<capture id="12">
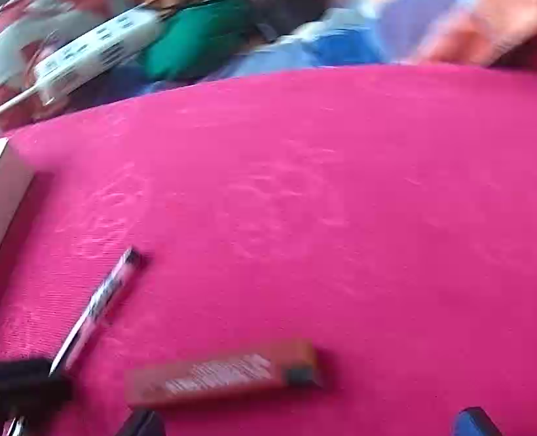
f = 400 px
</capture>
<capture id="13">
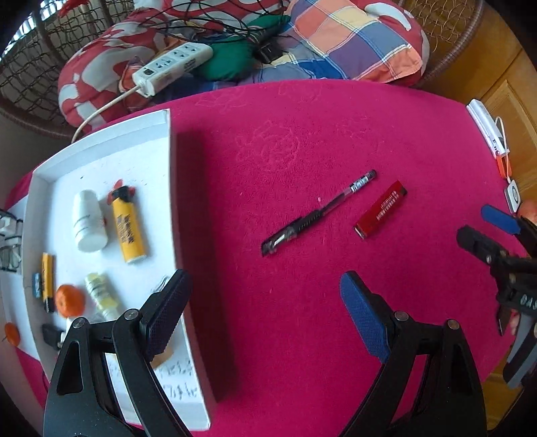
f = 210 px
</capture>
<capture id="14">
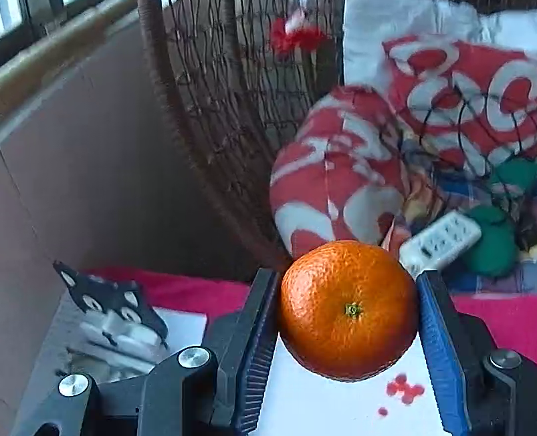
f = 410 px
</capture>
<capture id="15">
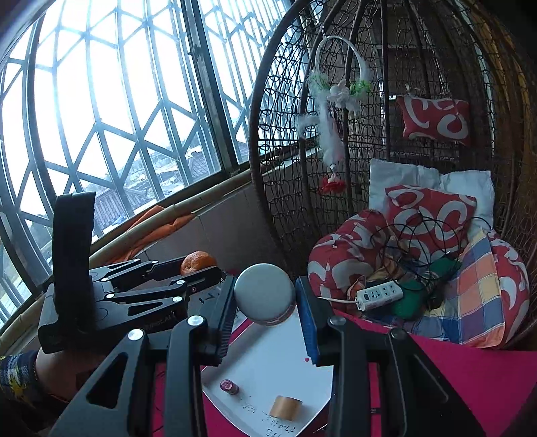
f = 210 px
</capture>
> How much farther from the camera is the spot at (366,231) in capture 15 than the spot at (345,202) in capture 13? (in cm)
42
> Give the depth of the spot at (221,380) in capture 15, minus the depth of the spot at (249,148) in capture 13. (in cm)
17
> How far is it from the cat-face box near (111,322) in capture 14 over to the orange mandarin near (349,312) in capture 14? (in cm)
38
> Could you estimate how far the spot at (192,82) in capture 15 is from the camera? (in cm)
64
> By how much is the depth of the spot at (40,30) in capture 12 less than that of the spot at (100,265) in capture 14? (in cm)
20
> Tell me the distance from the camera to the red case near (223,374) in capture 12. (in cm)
14
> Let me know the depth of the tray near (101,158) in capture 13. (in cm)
19
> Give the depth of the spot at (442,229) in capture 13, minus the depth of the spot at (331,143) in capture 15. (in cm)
-30
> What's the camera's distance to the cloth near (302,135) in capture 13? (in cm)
21
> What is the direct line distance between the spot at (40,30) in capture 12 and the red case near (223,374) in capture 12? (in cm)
43
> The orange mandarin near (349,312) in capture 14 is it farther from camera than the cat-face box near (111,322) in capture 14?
no
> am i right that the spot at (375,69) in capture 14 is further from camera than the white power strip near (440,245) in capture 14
yes
